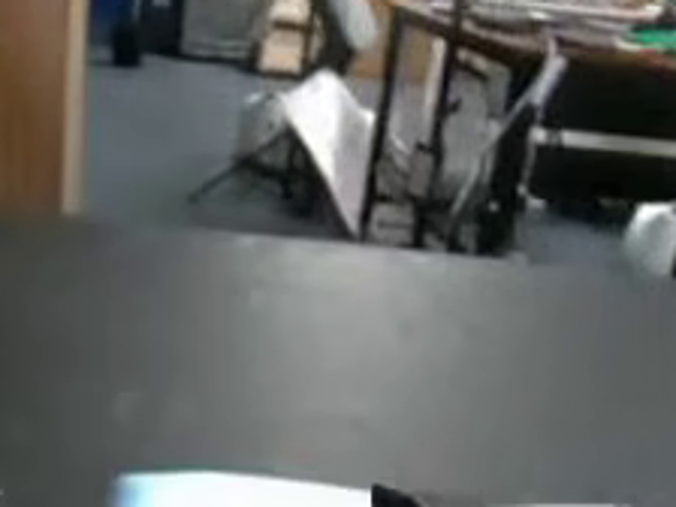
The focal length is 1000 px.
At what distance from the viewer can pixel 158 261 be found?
548 mm

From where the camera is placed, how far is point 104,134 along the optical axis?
419.5 cm

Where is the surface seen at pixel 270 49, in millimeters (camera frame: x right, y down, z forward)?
(-433, -1228, 6040)

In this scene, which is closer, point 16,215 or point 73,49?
point 16,215

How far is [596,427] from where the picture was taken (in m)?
0.45

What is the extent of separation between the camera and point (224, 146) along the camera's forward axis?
424.9 centimetres

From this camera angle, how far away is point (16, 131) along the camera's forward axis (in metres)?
1.06

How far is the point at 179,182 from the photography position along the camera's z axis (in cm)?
364.9

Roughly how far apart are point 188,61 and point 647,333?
19.383 ft

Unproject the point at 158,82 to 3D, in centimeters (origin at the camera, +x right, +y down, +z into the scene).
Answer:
(-99.3, -93.2, 535.7)

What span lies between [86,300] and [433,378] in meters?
0.17

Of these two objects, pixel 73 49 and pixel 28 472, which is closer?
pixel 28 472

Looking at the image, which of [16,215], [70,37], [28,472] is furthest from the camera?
[70,37]

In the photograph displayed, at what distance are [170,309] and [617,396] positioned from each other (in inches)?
8.34

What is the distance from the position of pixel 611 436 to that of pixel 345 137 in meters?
3.07

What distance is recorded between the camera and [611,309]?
1.941 ft

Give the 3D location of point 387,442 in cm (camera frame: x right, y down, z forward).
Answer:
(1.8, 7.5, 40.3)

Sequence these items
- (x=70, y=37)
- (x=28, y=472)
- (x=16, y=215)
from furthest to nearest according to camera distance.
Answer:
(x=70, y=37) → (x=16, y=215) → (x=28, y=472)

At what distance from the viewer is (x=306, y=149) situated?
3.32m

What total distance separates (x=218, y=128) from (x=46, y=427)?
432.5 cm

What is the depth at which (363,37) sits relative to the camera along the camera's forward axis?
3.86m

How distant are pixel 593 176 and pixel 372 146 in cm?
115.8

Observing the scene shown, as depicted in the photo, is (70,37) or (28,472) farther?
(70,37)
